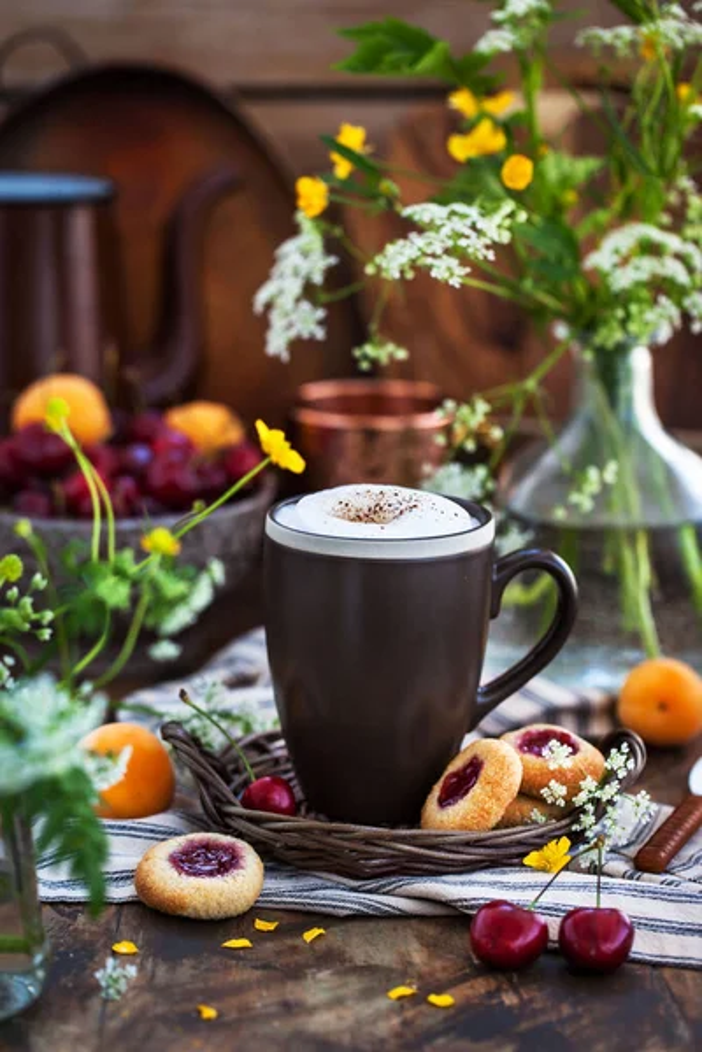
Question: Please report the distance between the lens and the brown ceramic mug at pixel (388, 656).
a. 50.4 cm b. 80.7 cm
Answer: b

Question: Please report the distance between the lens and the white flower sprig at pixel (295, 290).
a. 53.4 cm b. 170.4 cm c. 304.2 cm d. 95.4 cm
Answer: d

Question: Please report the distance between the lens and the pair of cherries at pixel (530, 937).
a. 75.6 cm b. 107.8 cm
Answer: a

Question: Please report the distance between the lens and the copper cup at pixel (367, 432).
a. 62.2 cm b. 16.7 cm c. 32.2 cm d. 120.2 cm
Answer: d

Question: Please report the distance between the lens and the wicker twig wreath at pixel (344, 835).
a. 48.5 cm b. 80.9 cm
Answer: b

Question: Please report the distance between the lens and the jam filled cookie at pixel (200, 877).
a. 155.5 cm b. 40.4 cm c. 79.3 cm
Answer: c

